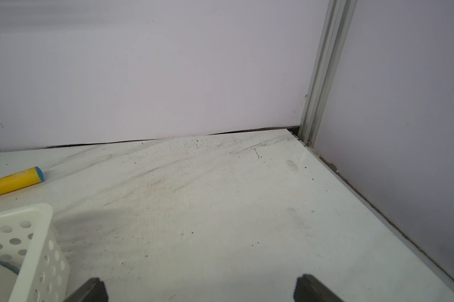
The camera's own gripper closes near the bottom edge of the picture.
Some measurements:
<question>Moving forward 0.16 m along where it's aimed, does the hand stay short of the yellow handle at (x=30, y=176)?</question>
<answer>yes</answer>
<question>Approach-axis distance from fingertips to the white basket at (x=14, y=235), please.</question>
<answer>0.084 m</answer>
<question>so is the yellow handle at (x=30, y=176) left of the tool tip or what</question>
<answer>yes</answer>
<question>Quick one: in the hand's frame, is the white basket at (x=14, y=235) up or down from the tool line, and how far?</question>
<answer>0.050 m down</answer>
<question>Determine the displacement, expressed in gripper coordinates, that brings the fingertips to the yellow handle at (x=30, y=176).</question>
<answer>0.275 m to the left; 0.065 m down; 0.225 m forward</answer>
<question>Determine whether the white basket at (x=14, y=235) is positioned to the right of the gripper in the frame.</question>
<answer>no</answer>
